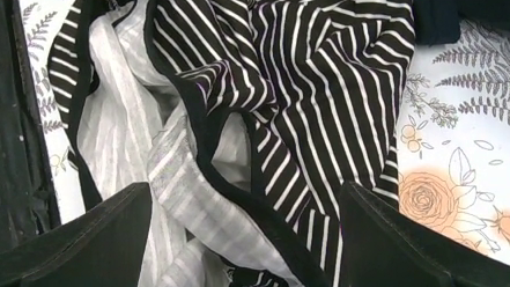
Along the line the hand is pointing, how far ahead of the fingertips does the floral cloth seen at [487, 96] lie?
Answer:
Moving straight along its axis, the tool tip reaches the level of the floral cloth seen at [487, 96] after 13.9 centimeters.
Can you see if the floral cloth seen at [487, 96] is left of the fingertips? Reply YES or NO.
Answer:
NO
